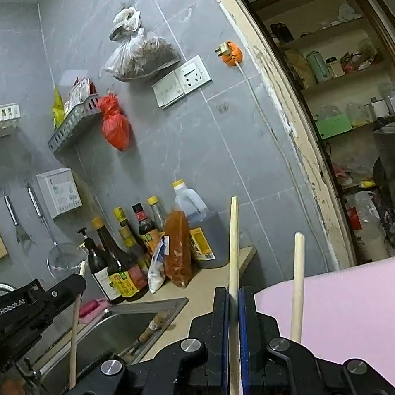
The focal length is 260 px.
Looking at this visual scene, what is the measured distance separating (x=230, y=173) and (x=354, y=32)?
1.730 metres

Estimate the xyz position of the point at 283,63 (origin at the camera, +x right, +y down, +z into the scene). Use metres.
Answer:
(0.230, -0.394, 0.630)

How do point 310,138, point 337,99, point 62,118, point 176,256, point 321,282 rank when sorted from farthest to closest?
point 337,99
point 62,118
point 176,256
point 310,138
point 321,282

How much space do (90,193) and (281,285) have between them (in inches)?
32.25

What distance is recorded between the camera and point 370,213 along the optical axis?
125.4cm

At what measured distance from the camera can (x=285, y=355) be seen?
0.066 m

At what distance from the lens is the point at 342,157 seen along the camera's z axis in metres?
1.639

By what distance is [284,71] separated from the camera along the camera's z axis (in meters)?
0.590

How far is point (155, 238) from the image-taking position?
78.5 centimetres

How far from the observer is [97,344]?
612 millimetres

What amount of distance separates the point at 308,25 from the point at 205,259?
6.156 ft

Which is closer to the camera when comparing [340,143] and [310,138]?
[310,138]

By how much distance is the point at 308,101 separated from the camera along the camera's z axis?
1.672 metres

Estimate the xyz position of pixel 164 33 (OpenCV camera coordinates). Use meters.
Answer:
(-0.113, -0.488, 0.638)

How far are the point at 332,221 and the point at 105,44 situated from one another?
92.8cm

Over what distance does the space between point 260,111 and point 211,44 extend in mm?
234

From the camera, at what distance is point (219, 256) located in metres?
0.648

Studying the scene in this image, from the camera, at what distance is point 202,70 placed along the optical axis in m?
0.618

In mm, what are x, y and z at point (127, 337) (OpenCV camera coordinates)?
(-202, 371, 601)

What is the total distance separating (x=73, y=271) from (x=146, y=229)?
0.980ft

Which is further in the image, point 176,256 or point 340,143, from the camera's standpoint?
point 340,143

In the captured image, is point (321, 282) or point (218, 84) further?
point (218, 84)

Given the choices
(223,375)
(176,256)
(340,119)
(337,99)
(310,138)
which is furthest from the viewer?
(337,99)
